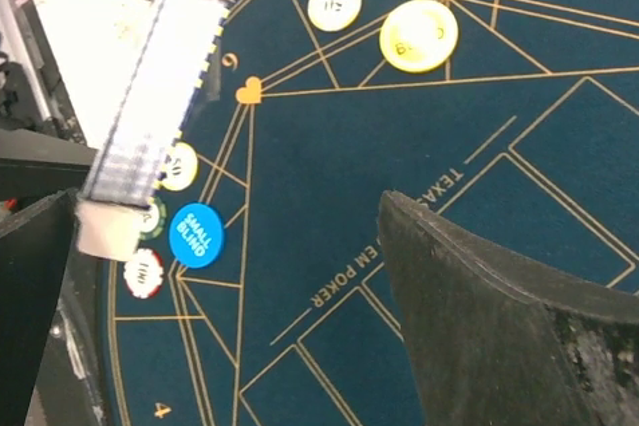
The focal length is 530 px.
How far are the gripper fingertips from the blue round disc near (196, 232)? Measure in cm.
~27.3 cm

